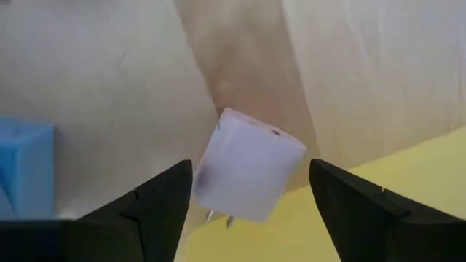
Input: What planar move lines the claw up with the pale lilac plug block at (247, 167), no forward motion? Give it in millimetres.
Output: left: 4 / up: 6
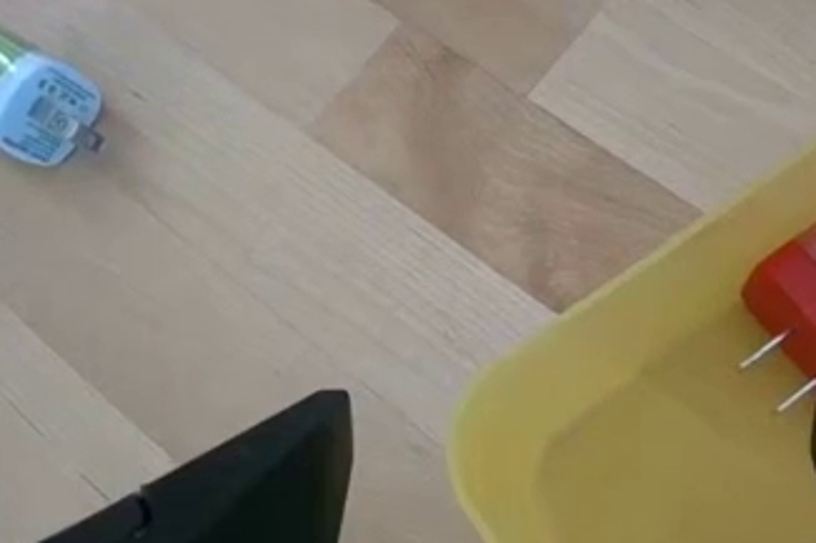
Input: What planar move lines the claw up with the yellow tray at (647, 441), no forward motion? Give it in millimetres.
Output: right: 21 / down: 53
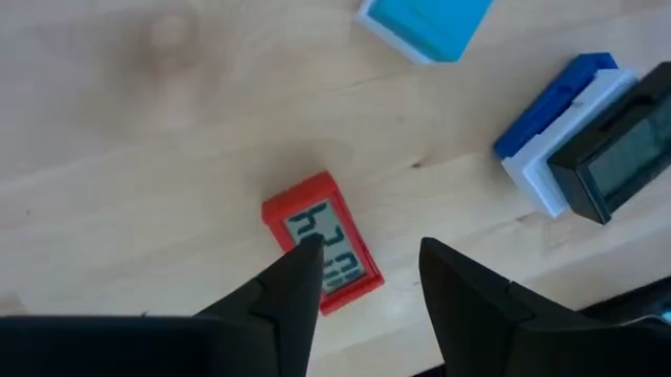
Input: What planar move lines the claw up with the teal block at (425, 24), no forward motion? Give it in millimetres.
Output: right: 19 / up: 70
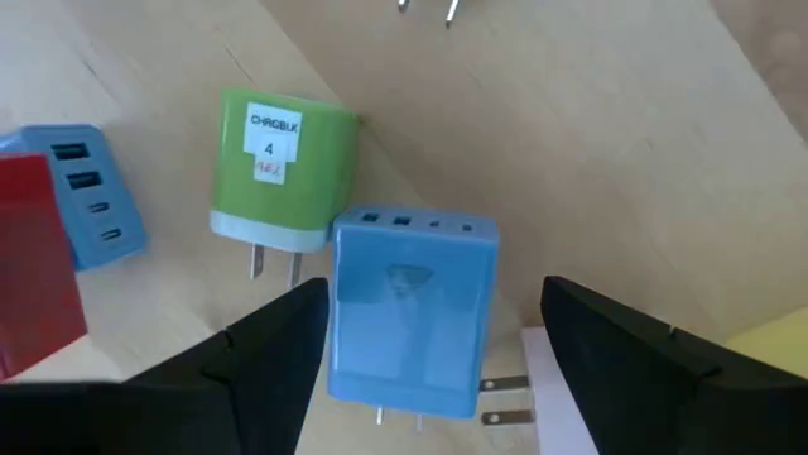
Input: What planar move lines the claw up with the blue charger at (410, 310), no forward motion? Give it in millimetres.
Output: left: 9 / down: 2
